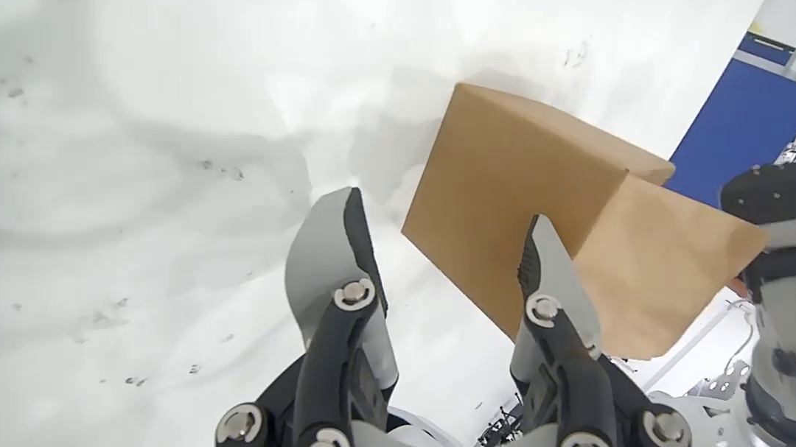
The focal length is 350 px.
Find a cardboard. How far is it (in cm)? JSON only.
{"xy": [652, 253], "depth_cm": 13.2}
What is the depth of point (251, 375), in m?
0.168
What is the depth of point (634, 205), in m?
0.117
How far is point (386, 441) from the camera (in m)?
0.063
